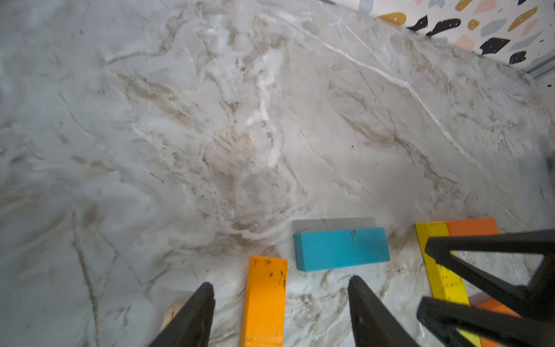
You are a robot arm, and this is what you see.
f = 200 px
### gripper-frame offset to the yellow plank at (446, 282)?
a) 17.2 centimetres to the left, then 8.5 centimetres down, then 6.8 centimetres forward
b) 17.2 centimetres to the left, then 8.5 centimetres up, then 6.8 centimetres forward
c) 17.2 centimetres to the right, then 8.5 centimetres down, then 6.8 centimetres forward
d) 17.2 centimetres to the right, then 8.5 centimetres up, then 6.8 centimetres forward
c

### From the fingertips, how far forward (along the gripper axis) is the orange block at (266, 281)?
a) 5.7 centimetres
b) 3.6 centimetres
b

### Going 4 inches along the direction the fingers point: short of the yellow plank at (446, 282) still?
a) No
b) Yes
a

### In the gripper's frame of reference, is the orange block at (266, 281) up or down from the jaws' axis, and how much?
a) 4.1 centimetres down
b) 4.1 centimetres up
a

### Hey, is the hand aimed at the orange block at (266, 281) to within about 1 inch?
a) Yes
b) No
b

